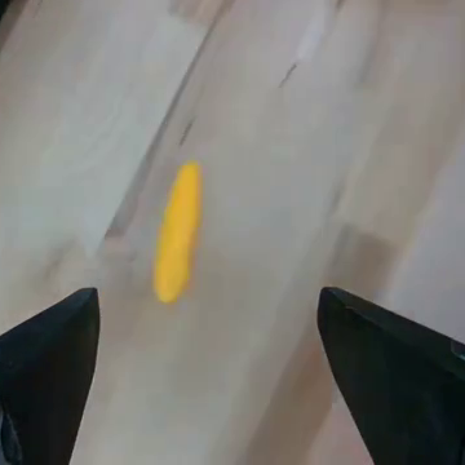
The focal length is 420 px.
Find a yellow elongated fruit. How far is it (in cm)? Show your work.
Pixel: (177, 231)
Edge pixels: (164, 303), (193, 160)
Size in the image = sqrt((193 - 164)^2 + (303 - 160)^2) = 146 px
True size ≈ 6.7 cm
Distance from the camera = focal length * true size / size in the image = 420 * 6.7 / 146 = 19.3 cm
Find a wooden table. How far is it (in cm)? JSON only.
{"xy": [373, 142], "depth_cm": 20.2}
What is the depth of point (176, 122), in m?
0.203
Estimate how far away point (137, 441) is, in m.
0.195
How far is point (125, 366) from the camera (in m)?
0.197
